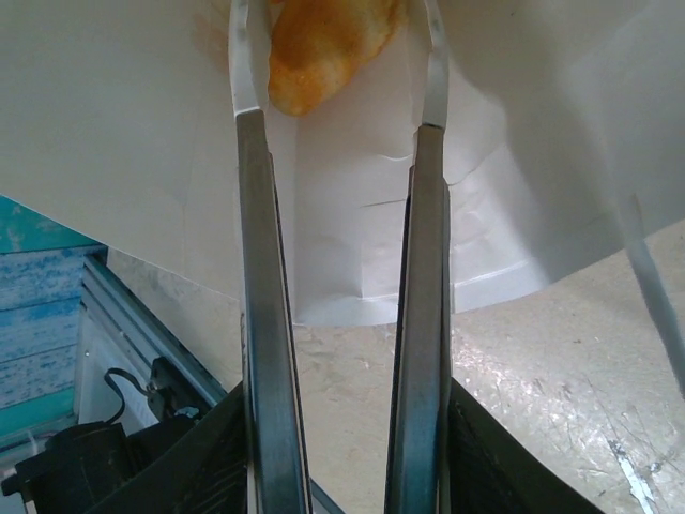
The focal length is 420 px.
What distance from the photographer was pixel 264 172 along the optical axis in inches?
3.72

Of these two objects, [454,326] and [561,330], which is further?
[454,326]

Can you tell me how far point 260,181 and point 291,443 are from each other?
0.054 m

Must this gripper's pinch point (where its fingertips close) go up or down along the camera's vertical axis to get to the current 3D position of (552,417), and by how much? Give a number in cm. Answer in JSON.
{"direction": "down", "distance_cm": 4.7}

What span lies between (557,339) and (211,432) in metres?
0.181

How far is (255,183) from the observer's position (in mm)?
93

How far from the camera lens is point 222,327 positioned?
1.231ft

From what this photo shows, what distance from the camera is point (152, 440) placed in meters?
0.357

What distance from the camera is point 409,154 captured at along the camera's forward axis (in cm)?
22.5

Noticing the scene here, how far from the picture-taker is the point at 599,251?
0.185 m

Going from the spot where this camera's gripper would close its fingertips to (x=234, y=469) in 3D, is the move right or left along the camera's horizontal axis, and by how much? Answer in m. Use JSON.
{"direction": "left", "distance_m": 0.021}

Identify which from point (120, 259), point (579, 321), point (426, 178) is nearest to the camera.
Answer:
point (426, 178)

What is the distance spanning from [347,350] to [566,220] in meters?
0.159

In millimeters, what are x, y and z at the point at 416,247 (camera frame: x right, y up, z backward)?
(16, 1, -88)

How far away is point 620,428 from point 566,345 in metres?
0.041

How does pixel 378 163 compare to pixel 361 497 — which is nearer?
pixel 378 163

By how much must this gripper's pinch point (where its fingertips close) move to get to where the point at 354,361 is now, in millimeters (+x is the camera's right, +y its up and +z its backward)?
(7, -39, -186)

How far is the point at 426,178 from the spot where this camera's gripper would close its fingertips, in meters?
0.053

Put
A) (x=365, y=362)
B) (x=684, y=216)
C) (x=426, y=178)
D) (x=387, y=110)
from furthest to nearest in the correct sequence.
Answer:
(x=365, y=362) > (x=387, y=110) > (x=684, y=216) > (x=426, y=178)

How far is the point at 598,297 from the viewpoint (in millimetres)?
186

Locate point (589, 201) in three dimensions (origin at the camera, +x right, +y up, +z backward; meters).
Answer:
(0.109, 0.023, -0.184)

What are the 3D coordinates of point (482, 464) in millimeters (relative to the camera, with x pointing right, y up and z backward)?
(21, -31, -62)

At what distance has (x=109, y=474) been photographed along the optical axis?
306 mm

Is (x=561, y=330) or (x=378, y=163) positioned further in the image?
(x=378, y=163)

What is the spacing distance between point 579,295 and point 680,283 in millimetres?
37

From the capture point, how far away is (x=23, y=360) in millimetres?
566

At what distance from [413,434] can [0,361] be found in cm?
66.8
